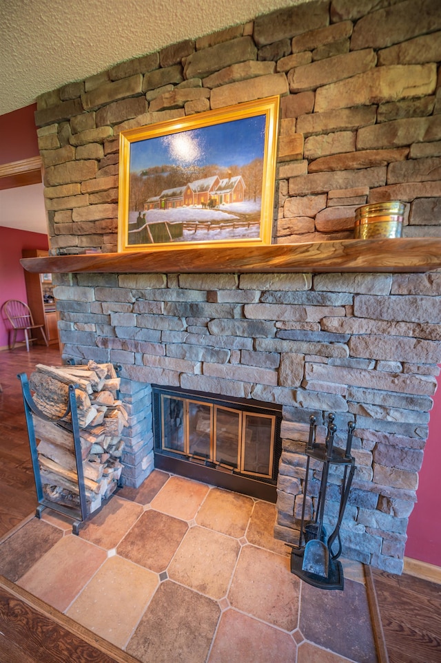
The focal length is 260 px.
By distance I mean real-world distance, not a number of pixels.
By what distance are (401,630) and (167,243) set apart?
2.02 metres

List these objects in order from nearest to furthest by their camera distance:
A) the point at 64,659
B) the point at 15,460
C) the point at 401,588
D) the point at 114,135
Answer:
the point at 64,659 → the point at 401,588 → the point at 114,135 → the point at 15,460

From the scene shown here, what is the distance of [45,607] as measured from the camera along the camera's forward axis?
1116mm

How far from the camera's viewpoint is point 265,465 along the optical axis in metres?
1.64

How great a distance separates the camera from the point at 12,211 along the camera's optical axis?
12.7 feet

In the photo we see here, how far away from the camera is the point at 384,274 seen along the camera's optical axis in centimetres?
106

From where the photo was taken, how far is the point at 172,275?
1.39 m

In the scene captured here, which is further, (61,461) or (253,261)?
(61,461)

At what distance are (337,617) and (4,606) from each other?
1.42 m

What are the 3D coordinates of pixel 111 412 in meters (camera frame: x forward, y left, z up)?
(1.60, 0.67, -0.49)

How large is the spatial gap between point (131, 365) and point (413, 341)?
4.83 feet

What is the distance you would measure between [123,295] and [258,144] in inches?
40.5

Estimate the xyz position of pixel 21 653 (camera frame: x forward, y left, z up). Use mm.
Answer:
(988, 754, -1216)

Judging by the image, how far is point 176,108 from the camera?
4.41 ft

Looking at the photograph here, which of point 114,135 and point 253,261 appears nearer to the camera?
point 253,261

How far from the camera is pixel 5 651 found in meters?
0.99

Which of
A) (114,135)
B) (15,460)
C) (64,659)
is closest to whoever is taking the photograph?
(64,659)

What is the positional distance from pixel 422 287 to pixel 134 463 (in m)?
1.86

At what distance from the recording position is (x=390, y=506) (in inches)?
48.3

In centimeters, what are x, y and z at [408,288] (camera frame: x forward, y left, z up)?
(104, -75, 17)

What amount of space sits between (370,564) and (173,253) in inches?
70.7

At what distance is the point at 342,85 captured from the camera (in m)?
1.07
